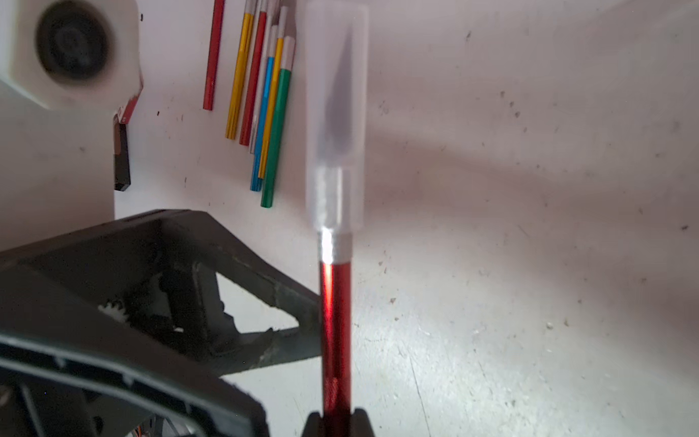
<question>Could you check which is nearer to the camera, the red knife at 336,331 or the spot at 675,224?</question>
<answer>red knife at 336,331</answer>
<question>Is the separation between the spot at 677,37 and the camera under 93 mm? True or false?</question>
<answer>False.</answer>
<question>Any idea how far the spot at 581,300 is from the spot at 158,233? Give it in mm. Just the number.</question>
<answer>172</answer>
